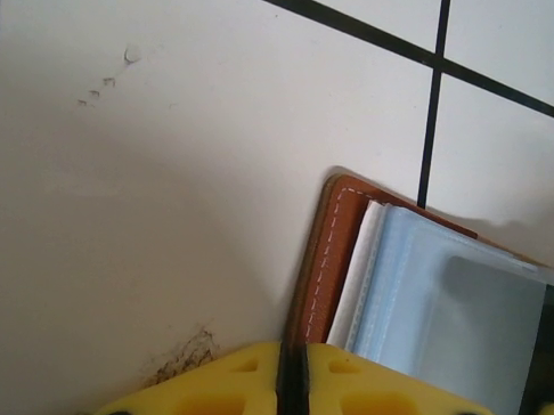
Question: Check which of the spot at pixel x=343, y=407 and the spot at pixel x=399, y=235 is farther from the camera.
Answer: the spot at pixel x=399, y=235

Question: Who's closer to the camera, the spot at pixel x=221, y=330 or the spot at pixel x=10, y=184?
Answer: the spot at pixel x=10, y=184

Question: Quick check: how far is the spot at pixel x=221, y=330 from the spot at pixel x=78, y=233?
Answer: about 0.033m

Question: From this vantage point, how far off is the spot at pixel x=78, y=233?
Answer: about 0.070m

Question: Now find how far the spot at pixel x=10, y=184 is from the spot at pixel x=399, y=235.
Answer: about 0.078m

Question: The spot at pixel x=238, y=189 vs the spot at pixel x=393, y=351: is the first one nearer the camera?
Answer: yes

